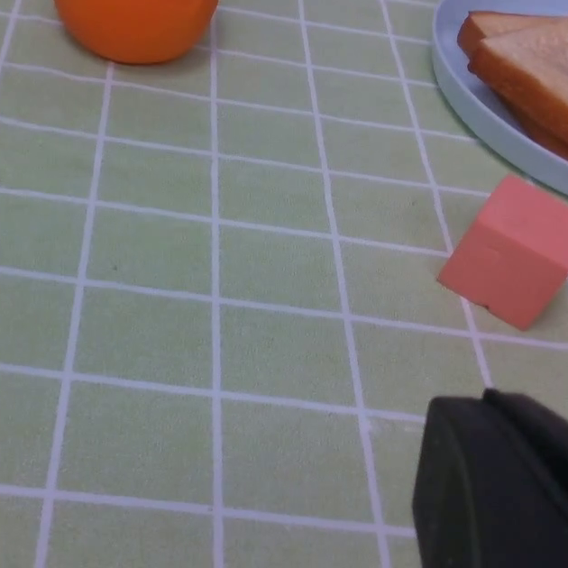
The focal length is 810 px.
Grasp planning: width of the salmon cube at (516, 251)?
To grasp the salmon cube at (516, 251), the gripper must open about 1.4 inches.
